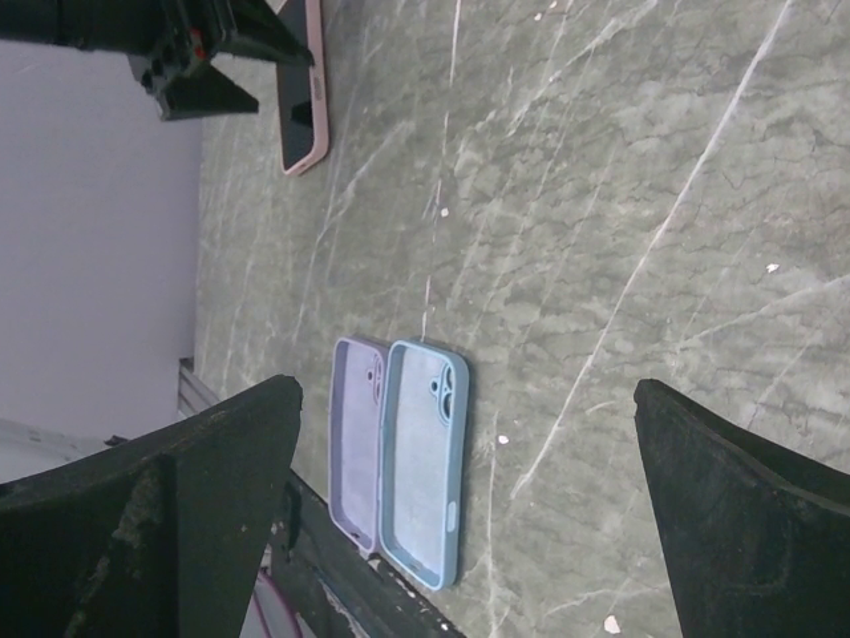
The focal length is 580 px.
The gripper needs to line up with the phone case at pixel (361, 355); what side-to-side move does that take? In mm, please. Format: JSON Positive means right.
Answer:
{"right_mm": -90}
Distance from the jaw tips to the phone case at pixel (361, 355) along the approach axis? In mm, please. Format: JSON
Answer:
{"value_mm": 176}
